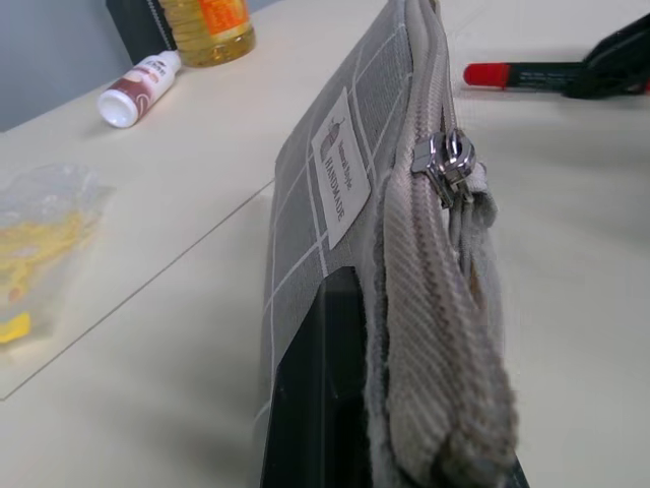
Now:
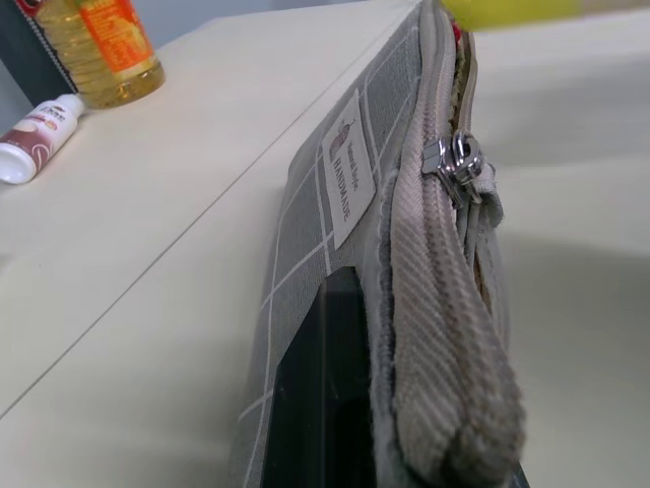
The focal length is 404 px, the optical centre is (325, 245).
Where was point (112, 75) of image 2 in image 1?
[209, 37]
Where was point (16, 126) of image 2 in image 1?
[126, 76]
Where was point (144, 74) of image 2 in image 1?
[238, 38]
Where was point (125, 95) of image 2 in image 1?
[218, 56]
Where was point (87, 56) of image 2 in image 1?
[190, 16]
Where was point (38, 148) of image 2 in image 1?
[141, 98]
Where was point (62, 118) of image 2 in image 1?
[163, 72]
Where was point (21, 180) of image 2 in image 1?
[125, 124]
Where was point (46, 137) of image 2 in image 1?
[148, 88]
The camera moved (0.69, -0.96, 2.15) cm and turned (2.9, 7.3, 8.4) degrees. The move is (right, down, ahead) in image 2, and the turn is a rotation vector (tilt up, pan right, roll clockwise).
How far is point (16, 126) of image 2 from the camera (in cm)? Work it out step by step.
Match in image 1: (126, 76)
Lens distortion: small
Without the rotation = (126, 76) rotated by (-2.9, -7.3, -8.4) degrees = (39, 124)
Parallax in x = 39 − 16 = 23 px
Pixels from centre = 39 − 325 = -286 px
Depth = (focal length × move right − pixels from centre × move ahead) / parallax = (404 × 0.69 − (-286) × 2.15) / 23 = (278.76 − (-614.9)) / 23 = 893.66 / 23 = 38.9 cm
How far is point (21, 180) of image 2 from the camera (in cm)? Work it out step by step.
Match in image 1: (125, 124)
Lens distortion: small
Without the rotation = (125, 124) rotated by (-2.9, -7.3, -8.4) degrees = (44, 174)
Parallax in x = 44 − 21 = 23 px
Pixels from centre = 44 − 325 = -281 px
Depth = (focal length × move right − pixels from centre × move ahead) / parallax = (404 × 0.69 − (-281) × 2.15) / 23 = (278.76 − (-604.15)) / 23 = 882.91 / 23 = 38.4 cm
